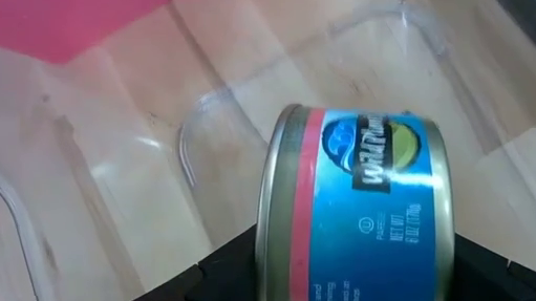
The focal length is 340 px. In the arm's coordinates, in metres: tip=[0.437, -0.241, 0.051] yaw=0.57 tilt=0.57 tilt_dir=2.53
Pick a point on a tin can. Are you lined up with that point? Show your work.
Tin can: at (350, 240)
Spot straight below the gripper: (349, 237)
Offset right in the picture ~ 0.005 m
Offset up in the picture ~ -0.001 m
Picture right, in the arm's axes = (cos(yaw), sin(yaw)) = (cos(0.57), sin(0.57)) = (0.842, 0.540)
Picture up, in the arm's axes = (-sin(yaw), cos(yaw)) = (-0.540, 0.842)
Move = offset right * picture right + offset up * picture up = 0.005 * (0.842, 0.540) + (-0.001) * (-0.540, 0.842) = (0.005, 0.002) m
Target = tip + move = (0.437, -0.241) + (0.005, 0.002) = (0.442, -0.239) m
Length of the move = sqrt(0.005**2 + 0.002**2) = 0.005 m
Lined up (within 0.02 m)? 0.005 < 0.02, so yes
